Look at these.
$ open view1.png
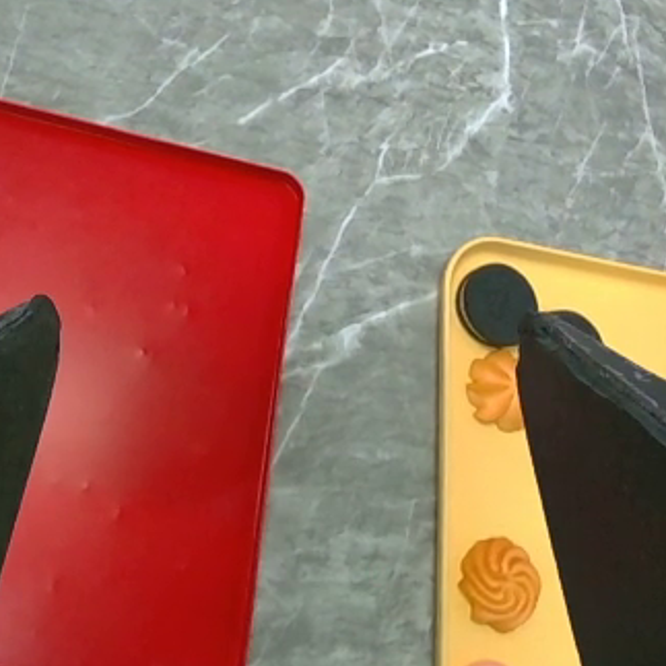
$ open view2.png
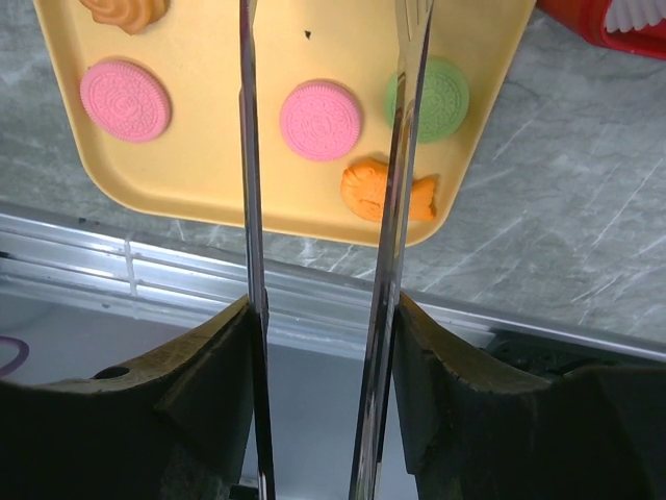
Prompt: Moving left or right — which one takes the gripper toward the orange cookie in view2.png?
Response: Left.

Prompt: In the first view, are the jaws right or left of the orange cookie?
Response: Left.

